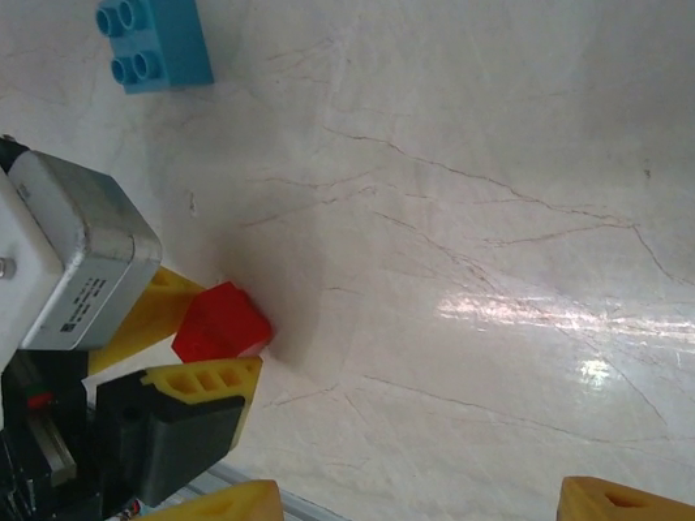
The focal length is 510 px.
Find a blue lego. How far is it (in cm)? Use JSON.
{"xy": [153, 42], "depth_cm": 17.8}
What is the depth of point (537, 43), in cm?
12.6
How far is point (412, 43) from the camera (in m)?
0.144
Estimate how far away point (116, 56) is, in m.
0.188
